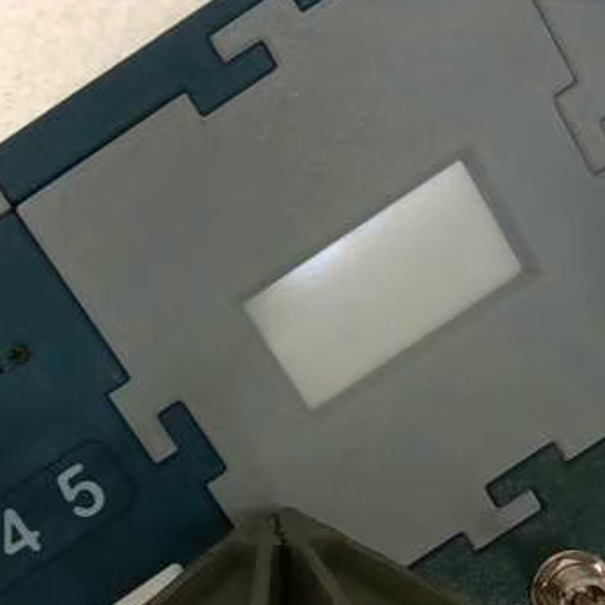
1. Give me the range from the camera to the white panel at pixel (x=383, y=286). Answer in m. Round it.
0.14 m
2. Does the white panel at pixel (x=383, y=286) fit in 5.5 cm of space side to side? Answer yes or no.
Yes
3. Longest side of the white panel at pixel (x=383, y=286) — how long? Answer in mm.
49 mm
